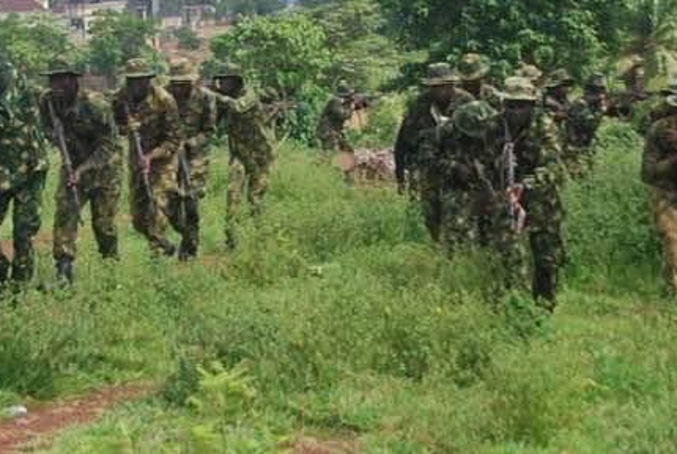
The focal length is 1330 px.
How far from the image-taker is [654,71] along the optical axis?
27.5 m

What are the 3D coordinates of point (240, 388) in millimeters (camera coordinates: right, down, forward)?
(-431, 705, 5794)

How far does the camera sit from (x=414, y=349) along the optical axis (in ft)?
26.6

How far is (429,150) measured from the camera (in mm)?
10635

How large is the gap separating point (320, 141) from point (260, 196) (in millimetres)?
6671

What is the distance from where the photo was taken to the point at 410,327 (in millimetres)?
8176

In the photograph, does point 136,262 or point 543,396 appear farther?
point 136,262

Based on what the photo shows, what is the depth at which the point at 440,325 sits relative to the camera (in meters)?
8.10

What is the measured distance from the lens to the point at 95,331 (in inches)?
340

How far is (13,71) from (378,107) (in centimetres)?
1877

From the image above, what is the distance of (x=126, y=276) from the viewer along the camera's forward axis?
1011cm

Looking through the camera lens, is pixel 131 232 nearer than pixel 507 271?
No

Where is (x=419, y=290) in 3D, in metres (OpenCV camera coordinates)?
(0.55, 0.43, 9.00)

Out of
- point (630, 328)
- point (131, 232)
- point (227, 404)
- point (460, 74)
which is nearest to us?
point (227, 404)

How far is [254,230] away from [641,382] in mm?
4366

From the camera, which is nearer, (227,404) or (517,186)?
(227,404)

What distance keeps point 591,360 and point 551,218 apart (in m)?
1.85

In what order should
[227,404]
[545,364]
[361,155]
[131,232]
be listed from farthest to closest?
[361,155]
[131,232]
[545,364]
[227,404]

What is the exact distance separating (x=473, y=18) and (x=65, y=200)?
47.2 ft

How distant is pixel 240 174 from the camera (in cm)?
1464

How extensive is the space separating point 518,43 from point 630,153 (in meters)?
9.45

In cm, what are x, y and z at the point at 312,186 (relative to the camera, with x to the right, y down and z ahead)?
(-33, -51, 1671)

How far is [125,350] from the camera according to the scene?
8809mm
